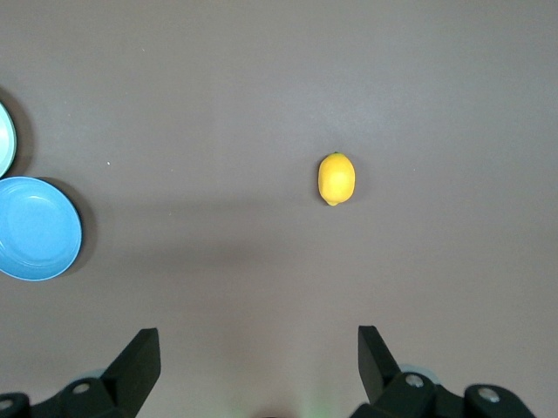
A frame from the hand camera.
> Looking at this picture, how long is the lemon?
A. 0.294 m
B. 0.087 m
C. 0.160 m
B
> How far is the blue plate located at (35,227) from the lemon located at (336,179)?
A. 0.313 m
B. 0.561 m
B
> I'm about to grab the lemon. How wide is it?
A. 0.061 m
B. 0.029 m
A
